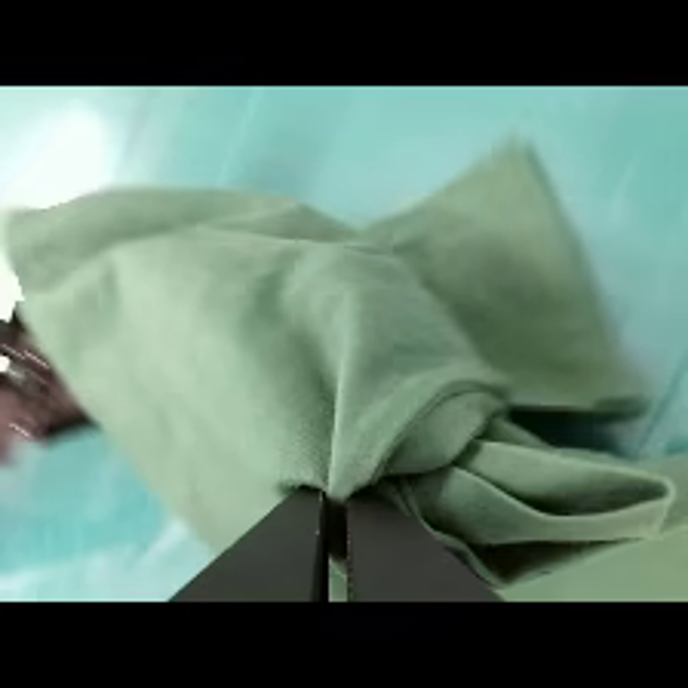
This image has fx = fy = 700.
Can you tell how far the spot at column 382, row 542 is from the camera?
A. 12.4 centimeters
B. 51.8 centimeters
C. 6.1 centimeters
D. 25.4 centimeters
A.
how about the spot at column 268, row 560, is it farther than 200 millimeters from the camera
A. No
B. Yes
A.
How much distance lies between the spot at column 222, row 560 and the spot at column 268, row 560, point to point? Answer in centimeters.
0.8 centimeters
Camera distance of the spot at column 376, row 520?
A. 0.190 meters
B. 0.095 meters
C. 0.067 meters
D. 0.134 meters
D.
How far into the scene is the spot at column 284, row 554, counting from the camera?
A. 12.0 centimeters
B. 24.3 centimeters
A.
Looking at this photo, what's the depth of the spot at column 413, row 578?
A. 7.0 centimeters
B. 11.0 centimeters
B.
